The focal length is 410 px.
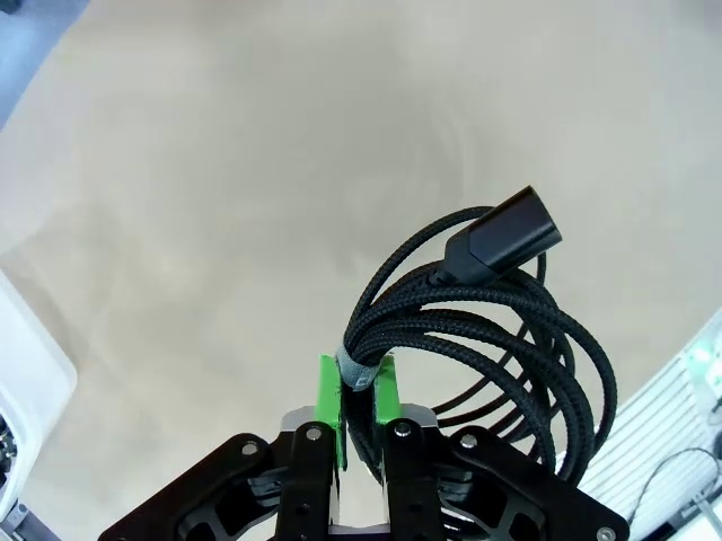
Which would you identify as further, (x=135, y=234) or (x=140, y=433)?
(x=140, y=433)

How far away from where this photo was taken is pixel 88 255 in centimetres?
30.1

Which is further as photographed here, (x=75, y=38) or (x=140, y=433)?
(x=140, y=433)

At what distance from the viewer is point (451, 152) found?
27.2 cm

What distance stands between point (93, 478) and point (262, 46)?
48.8cm

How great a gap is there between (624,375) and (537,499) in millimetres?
312

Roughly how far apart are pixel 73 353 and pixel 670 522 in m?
1.063

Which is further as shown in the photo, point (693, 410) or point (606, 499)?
point (606, 499)

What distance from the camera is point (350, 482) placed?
0.348 m

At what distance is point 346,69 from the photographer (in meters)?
0.259

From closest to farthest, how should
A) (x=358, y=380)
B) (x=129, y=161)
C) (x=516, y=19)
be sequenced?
(x=358, y=380), (x=516, y=19), (x=129, y=161)

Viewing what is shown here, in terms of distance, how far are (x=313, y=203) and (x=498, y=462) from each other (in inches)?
8.96

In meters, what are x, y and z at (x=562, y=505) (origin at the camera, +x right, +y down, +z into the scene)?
(0.045, 0.051, 0.074)

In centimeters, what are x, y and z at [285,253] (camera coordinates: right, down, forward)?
(-5.4, -1.8, 29.5)

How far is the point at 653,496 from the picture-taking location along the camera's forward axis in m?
0.542

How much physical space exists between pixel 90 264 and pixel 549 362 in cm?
35.0

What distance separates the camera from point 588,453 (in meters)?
0.104

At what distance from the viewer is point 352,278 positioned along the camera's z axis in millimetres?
298

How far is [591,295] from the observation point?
29.5cm

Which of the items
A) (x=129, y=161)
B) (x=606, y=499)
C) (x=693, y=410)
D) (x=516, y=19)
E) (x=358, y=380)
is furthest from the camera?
(x=606, y=499)

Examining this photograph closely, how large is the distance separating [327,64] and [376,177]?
8.8 cm

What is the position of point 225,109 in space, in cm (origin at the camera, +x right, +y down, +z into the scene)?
(-9.8, -12.2, 26.9)

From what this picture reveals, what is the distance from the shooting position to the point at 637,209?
0.275 m
